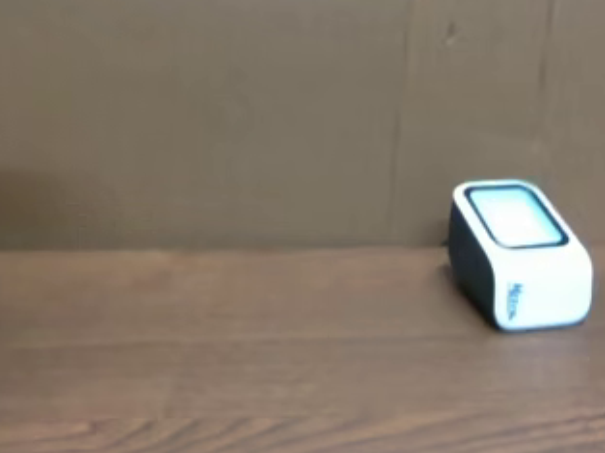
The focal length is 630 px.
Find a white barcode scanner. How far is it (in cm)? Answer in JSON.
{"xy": [521, 265], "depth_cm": 50.5}
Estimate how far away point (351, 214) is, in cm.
65.7
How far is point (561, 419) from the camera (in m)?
0.417
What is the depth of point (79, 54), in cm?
59.2
